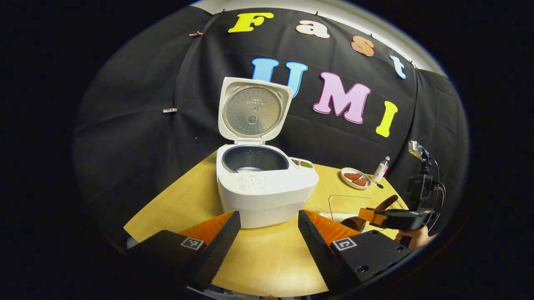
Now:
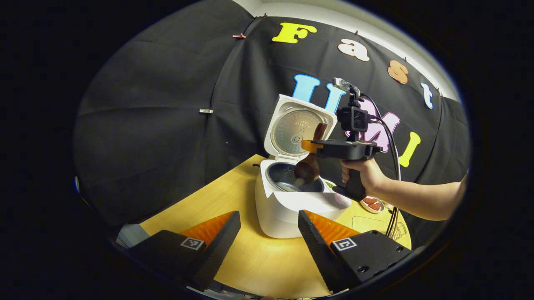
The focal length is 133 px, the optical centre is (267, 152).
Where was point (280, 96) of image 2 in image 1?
[225, 78]
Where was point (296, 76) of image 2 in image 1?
[254, 61]
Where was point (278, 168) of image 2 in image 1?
[239, 152]
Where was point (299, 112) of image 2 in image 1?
[248, 90]
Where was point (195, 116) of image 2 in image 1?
[160, 117]
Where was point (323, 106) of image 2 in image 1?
[285, 83]
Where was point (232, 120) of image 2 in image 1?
[196, 114]
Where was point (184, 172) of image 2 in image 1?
[161, 175]
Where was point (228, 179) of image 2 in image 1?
[195, 172]
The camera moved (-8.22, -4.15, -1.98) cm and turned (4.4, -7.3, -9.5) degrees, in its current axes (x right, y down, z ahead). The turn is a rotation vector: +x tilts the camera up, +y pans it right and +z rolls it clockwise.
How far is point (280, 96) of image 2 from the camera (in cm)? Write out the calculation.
Same point in image 1: (225, 78)
Lens distortion: too large to triangulate
Depth: about 37.9 cm
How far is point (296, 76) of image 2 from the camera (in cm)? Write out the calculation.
Same point in image 1: (254, 61)
Lens distortion: too large to triangulate
Depth: about 69.3 cm
